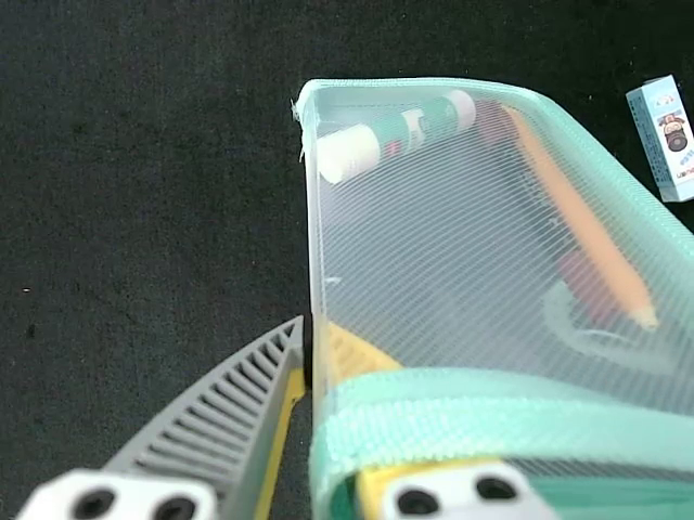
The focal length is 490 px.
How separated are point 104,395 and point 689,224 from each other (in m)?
0.339

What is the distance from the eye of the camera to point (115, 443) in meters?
0.294

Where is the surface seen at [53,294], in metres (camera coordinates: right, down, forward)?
(-0.163, 0.023, 0.287)

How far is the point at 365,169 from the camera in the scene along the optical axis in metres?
0.253

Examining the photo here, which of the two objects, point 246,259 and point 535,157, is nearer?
point 535,157

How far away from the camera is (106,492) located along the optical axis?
0.070 meters

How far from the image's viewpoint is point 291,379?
0.112m

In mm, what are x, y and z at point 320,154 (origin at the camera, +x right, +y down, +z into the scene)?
(-8, -53, 261)

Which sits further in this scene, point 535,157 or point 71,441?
point 71,441

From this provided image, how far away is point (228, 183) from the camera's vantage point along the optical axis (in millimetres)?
274

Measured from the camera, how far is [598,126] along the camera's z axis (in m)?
0.258

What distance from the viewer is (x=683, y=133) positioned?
0.786ft

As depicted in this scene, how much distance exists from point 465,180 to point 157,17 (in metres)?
0.186

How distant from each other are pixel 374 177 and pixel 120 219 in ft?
0.478

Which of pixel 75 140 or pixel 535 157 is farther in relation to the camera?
pixel 75 140

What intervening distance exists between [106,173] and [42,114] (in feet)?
0.160

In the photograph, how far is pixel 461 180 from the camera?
0.243 m

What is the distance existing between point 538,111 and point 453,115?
4.3 centimetres

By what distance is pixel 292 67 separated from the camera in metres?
0.266

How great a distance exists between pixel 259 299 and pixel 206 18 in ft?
0.509

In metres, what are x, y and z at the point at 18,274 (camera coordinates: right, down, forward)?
(-0.184, 0.012, 0.288)
